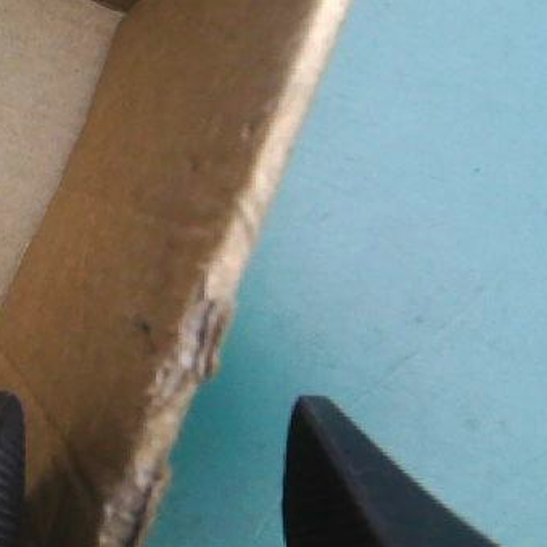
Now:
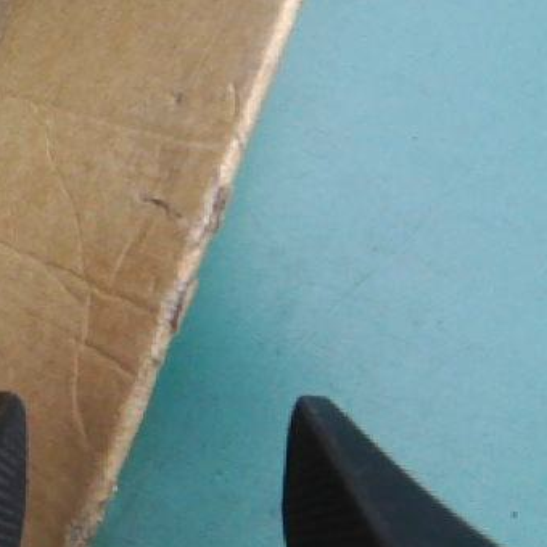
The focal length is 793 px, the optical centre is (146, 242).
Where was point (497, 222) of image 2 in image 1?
out of view
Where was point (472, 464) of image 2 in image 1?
out of view
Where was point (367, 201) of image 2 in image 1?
[407, 261]
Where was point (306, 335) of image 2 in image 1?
hidden
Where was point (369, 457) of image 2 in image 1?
on the gripper
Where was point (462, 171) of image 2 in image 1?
[532, 224]
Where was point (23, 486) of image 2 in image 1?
on the gripper
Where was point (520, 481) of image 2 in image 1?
out of view
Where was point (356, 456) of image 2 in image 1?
on the gripper
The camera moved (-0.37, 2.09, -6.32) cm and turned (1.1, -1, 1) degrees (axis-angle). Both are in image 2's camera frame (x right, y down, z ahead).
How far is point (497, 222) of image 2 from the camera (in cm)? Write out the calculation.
Same point in image 1: out of view, so can't triangulate
Depth by eye ≈ 26.0 cm
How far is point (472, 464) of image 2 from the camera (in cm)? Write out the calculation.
Same point in image 1: out of view, so can't triangulate
Depth by eye ≈ 25.5 cm
